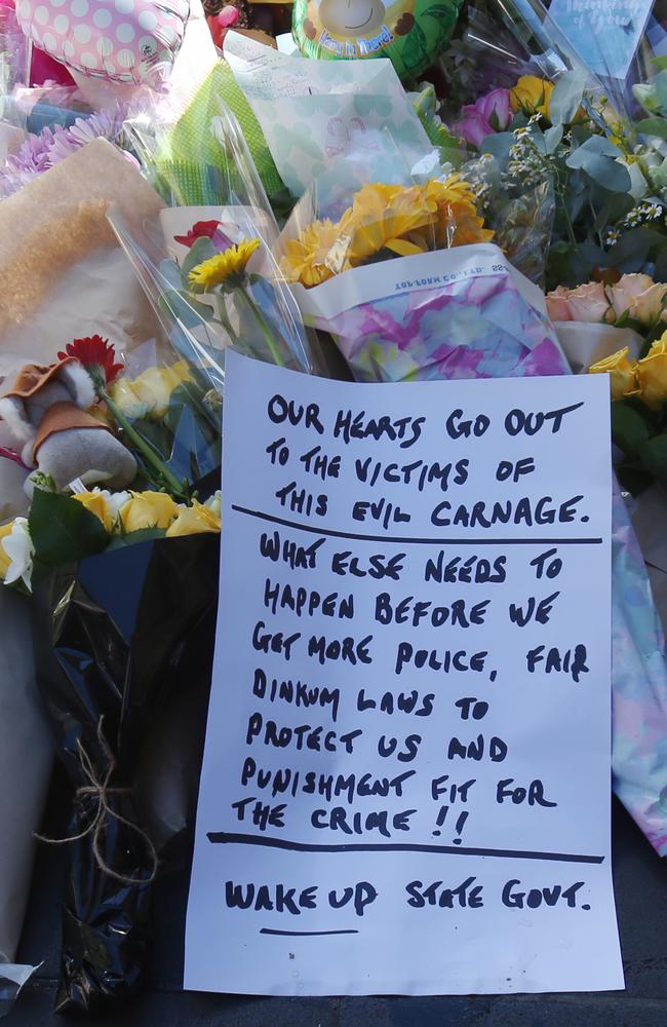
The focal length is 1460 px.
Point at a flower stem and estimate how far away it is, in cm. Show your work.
Location: (143, 446)
Edges: (100, 389), (182, 494)
Apparent size = sqrt((182 - 100)^2 + (494 - 389)^2) = 133 px
Real size ≈ 10.2 cm
Depth = focal length * real size / apparent size = 1460 * 10.2 / 133 = 112.0 cm
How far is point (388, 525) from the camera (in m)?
1.061
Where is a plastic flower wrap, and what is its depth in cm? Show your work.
Location: (418, 287)
Edges: (286, 229), (565, 365)
Apparent size = sqrt((565 - 286)^2 + (365 - 229)^2) = 310 px
Real size ≈ 23.4 cm
Depth = focal length * real size / apparent size = 1460 * 23.4 / 310 = 110.2 cm
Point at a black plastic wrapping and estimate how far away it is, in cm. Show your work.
Location: (107, 723)
Edges: (90, 1011), (140, 542)
Apparent size = sqrt((140 - 90)^2 + (1011 - 542)^2) = 472 px
Real size ≈ 32.4 cm
Depth = focal length * real size / apparent size = 1460 * 32.4 / 472 = 100.2 cm
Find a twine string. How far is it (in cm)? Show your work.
Location: (105, 812)
Edges: (101, 716), (123, 882)
Apparent size = sqrt((123 - 101)^2 + (882 - 716)^2) = 167 px
Real size ≈ 11.4 cm
Depth = focal length * real size / apparent size = 1460 * 11.4 / 167 = 99.7 cm
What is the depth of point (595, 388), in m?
1.062
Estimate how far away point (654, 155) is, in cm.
132.7
